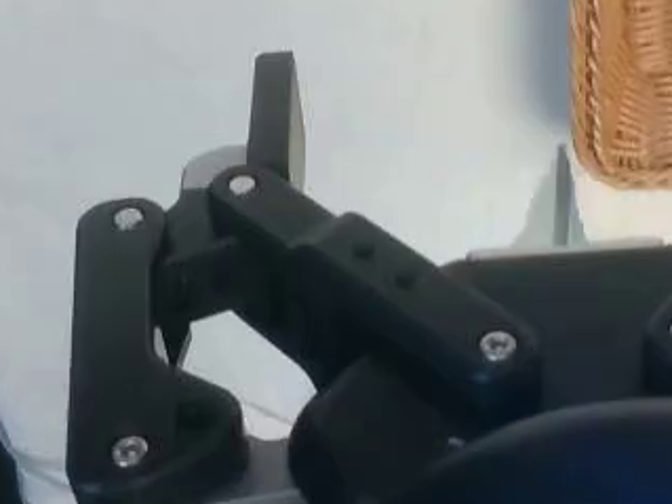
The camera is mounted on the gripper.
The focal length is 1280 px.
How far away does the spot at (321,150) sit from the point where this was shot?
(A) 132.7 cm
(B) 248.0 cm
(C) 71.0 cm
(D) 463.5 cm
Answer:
C
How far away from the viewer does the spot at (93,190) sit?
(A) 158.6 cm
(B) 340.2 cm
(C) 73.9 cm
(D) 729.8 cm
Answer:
C
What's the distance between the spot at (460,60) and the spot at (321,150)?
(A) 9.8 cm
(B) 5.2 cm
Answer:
A
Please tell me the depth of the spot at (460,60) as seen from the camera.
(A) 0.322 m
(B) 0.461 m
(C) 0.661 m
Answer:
C
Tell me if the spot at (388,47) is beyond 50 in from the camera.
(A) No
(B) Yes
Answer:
A
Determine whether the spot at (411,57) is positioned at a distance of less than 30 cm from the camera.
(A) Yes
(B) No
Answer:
B
